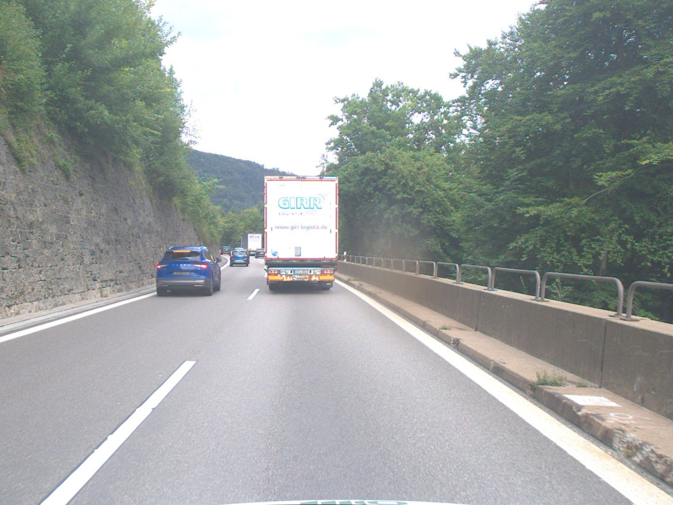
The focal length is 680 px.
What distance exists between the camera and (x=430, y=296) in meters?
17.0

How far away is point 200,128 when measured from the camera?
116 feet

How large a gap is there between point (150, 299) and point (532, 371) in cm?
1534

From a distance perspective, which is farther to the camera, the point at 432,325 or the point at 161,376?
the point at 432,325

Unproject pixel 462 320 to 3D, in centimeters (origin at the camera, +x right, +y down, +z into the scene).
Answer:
(250, 129, 1355)

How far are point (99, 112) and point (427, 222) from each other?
3983cm

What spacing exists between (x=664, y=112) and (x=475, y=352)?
84.1 ft

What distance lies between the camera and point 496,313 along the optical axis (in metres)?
11.3

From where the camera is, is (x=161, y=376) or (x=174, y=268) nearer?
(x=161, y=376)

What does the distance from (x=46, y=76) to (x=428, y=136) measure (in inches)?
2342

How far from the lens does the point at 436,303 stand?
16.2 m

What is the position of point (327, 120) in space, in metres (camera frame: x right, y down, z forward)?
(-0.88, -12.69, 68.51)

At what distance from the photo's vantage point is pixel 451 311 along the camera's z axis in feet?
47.9

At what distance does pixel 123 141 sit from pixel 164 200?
50.9 feet

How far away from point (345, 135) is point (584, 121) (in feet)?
121

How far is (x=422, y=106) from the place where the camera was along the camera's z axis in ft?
220

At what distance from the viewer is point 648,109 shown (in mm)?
26585

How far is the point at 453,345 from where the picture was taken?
36.3 feet

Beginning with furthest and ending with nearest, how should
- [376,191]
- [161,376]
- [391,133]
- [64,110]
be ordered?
[391,133]
[376,191]
[64,110]
[161,376]

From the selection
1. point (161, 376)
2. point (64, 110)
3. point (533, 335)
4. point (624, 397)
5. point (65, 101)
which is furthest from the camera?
point (65, 101)

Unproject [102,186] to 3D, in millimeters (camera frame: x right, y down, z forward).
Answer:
(-8300, -2231, 23911)

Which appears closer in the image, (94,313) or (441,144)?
(94,313)

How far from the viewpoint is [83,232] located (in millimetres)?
20137
